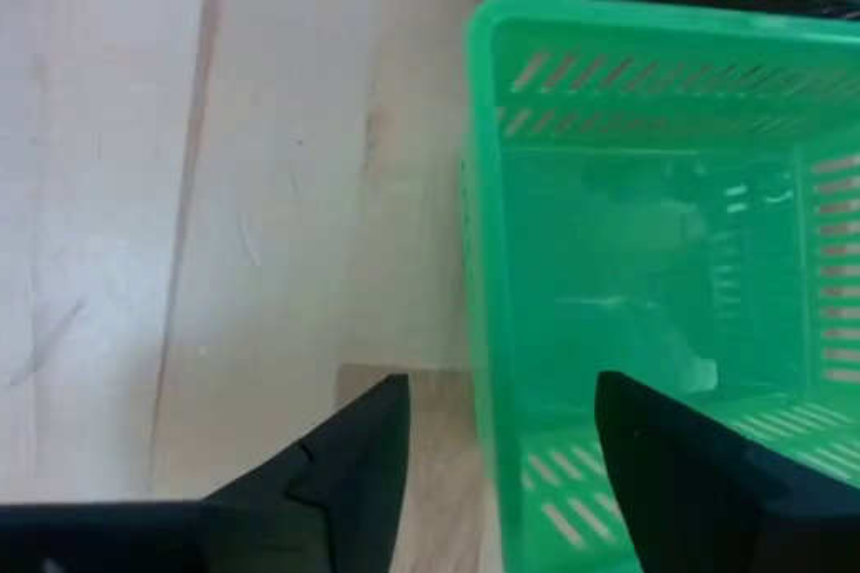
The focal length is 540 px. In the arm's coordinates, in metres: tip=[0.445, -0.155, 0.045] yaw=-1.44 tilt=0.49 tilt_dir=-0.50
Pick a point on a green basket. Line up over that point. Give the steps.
Green basket: at (714, 284)
Going straight down, the gripper lands at: (444, 378)
Error right in the image ~ 0.084 m
Error up in the image ~ 0.027 m
Image right, in the arm's axes = (cos(yaw), sin(yaw)) = (cos(-1.44), sin(-1.44)) = (0.130, -0.991)
Image up, in the arm's axes = (-sin(yaw), cos(yaw)) = (0.991, 0.130)
Move = error right * image right + error up * image up = 0.084 * (0.130, -0.991) + 0.027 * (0.991, 0.130) = (0.038, -0.080) m
New position = tip + move = (0.445, -0.155) + (0.038, -0.080) = (0.483, -0.235) m
Length of the move = sqrt(0.038**2 + (-0.080)**2) = 0.089 m
Lined up before moving (within 0.02 m)? 0.089 >= 0.02, so no
